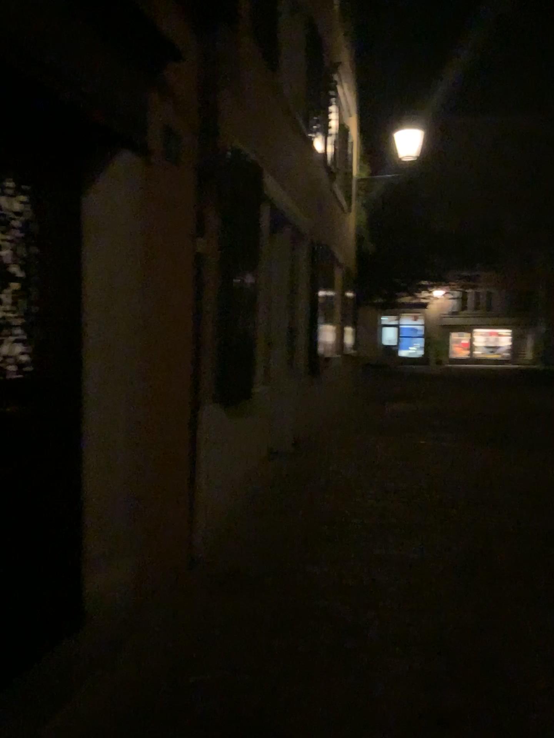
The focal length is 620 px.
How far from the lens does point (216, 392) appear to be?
3.50 metres

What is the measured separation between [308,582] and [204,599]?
561 mm

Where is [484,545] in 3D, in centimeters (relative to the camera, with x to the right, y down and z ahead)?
(128, 112, 376)

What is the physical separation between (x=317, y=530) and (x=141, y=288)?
2096 millimetres

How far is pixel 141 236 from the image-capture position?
8.59 ft

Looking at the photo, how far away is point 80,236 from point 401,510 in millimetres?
2976

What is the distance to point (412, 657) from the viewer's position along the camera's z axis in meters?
2.51

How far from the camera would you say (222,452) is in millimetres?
3721

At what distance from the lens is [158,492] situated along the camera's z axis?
2.79 m

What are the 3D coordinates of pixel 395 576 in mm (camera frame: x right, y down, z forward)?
(635, 1148, 3277)

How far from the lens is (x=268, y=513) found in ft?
14.0

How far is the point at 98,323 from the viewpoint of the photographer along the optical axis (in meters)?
2.57

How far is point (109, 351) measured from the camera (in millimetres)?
2586

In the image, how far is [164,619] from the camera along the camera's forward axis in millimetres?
2713

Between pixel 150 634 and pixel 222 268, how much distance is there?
1905 mm

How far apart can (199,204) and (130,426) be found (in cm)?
124

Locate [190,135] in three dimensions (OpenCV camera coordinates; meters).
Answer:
(-0.42, -1.12, 3.06)
